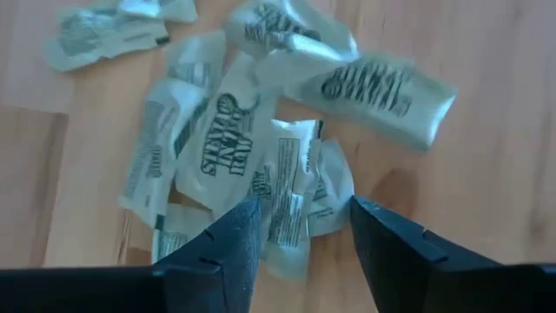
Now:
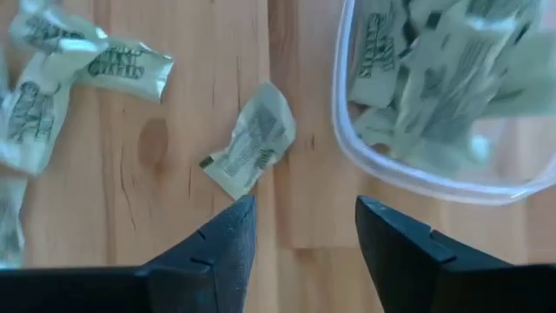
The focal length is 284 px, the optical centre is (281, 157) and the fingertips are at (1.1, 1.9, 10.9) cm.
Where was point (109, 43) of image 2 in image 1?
[360, 54]
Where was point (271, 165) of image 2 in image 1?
out of view
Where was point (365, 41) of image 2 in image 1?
out of view
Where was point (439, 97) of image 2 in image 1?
out of view
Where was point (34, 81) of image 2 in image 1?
[231, 93]
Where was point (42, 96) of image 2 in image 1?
[239, 115]
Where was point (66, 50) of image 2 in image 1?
[297, 49]
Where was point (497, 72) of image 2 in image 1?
out of view
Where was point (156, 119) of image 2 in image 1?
[407, 173]
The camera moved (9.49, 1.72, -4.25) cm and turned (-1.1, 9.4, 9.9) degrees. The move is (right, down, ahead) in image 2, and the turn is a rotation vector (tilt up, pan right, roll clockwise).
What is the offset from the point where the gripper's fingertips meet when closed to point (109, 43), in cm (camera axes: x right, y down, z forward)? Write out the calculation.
Same point in image 1: (360, 54)
Lens distortion: small
With the camera's turn undone = (360, 54) rotated by (1.1, -9.4, -9.9) degrees = (293, 43)
Shift in x = 293 - 109 = 184 px
Pixels from centre = 293 - 281 = 12 px
Depth = (focal length * move right - pixels from centre * move ahead) / shift = (284 * 9.49 - 12 * (-4.25)) / 184 = (2695.16 - (-51)) / 184 = 2746.16 / 184 = 14.9 cm
Right of the camera: about -9.2 cm
Down from the camera: about -6.0 cm
Offset = (right, down, depth) - fingertips = (-9.2, -6.0, 14.9) - (1.1, 1.9, 10.9) = (-10.3, -7.9, 4.0) cm
Between the fingers? no
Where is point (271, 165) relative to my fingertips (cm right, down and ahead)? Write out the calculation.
Same point in image 1: out of view, so can't triangulate
Estimated depth: about 15.2 cm
Right of the camera = (x - centre x) * depth / focal length = (271 - 281) * 15.2 / 284 = -0.5 cm
Down from the camera = (y - centre y) * depth / focal length = (165 - 157) * 15.2 / 284 = 0.4 cm
Offset = (right, down, depth) - fingertips = (-0.5, 0.4, 15.2) - (1.1, 1.9, 10.9) = (-1.6, -1.5, 4.3) cm
Between the fingers? no
